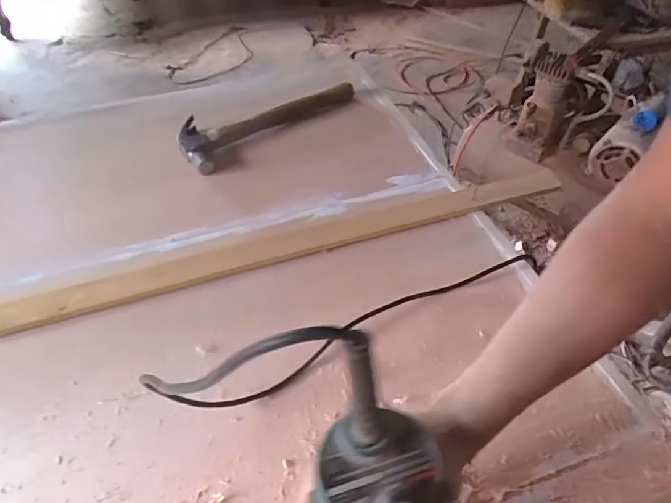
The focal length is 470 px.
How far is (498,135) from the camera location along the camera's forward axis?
148.8 centimetres

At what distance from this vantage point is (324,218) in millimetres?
650

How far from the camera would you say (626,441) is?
1.456 ft

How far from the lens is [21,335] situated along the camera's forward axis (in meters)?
0.534

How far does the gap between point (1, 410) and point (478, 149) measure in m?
1.402

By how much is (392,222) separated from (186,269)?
0.276m

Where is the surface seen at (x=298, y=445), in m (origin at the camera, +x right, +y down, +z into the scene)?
(-0.035, 0.186, 0.448)

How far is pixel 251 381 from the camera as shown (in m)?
0.491

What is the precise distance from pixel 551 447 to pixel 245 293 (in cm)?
36.2

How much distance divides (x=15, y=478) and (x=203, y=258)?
0.289 meters

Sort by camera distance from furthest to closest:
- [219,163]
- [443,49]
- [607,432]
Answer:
1. [443,49]
2. [219,163]
3. [607,432]

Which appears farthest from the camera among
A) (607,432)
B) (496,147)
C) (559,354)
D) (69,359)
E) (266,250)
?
(496,147)

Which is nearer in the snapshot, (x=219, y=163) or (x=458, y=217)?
(x=458, y=217)

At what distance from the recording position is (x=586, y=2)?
1.260 metres

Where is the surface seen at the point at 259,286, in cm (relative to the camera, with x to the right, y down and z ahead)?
(-9.2, 4.3, 57.2)

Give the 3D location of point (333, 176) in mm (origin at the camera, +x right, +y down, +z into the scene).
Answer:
(-2, -117, 728)

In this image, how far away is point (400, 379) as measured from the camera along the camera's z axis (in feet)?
1.618

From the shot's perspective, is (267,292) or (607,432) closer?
(607,432)

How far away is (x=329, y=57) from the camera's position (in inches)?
102.73

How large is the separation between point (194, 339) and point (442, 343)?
0.910 feet

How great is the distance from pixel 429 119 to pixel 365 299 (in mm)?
1624

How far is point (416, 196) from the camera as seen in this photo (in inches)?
26.77

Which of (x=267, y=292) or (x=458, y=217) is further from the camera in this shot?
(x=458, y=217)
